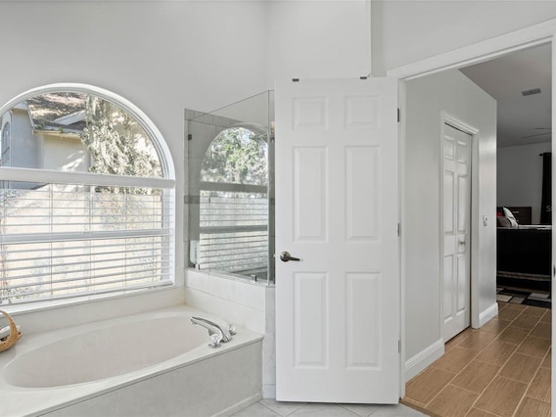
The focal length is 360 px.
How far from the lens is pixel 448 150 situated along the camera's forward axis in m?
3.47

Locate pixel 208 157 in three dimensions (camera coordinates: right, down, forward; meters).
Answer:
(-0.58, -0.43, 3.01)

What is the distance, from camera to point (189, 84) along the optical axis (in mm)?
3103

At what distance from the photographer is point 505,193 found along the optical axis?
9564 millimetres

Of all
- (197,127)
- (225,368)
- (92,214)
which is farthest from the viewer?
(197,127)

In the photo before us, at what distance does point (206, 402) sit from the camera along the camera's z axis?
2.08 metres

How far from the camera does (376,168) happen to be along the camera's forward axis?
2.30m

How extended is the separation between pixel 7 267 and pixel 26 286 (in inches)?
6.6

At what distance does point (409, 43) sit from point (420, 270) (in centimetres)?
163

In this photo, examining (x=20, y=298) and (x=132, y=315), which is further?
(x=132, y=315)

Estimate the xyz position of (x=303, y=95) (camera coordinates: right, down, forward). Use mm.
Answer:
(165, -728, 2343)

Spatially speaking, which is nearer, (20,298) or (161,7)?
(20,298)

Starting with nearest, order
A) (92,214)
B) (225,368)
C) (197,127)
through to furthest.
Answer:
(225,368), (92,214), (197,127)

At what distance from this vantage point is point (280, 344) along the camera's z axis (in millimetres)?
2341

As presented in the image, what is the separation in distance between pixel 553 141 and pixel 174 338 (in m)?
2.64

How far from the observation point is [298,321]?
2338mm

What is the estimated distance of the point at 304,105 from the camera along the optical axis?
92.2 inches

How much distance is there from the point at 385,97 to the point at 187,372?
201 centimetres

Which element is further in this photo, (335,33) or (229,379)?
(335,33)

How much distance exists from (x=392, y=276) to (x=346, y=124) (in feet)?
3.27

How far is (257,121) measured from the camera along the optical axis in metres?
2.63

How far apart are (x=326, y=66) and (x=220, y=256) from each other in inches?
74.4

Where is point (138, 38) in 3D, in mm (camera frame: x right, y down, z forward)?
(-1069, -1300, 2753)
